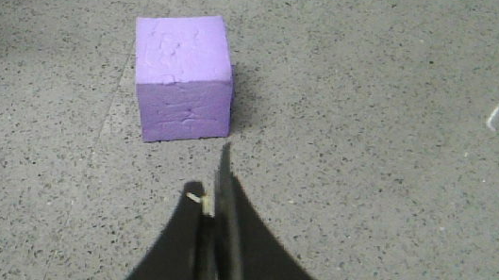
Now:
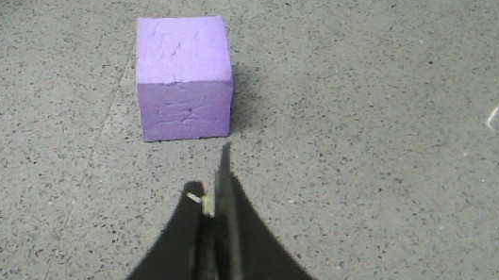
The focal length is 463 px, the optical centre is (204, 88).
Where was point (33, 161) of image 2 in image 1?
[32, 161]
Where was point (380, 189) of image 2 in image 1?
[380, 190]
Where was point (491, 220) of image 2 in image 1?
[492, 220]
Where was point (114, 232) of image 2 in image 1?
[113, 232]
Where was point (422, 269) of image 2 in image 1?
[422, 270]
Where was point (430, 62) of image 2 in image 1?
[431, 62]
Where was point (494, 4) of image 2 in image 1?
[495, 3]
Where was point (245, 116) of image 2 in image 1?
[245, 116]
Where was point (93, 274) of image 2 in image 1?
[93, 275]
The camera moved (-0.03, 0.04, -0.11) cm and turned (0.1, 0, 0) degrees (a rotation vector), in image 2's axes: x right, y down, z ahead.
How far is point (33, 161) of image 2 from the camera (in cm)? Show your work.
Same point in image 1: (32, 161)
Lens distortion: small
With the camera's turn undone = (32, 161) rotated by (-0.1, 0, 0) degrees = (32, 162)
Disparity in x = 32 - 33 = -1 px, too small to triangulate
Estimated depth ~ 30.4 cm
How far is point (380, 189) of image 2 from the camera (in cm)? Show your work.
Same point in image 1: (380, 190)
Lens distortion: small
With the camera's turn undone = (380, 190) rotated by (-0.1, 0, 0) degrees = (380, 191)
Disparity in y = 191 - 189 = 2 px, too small to triangulate
Estimated depth ~ 29.4 cm
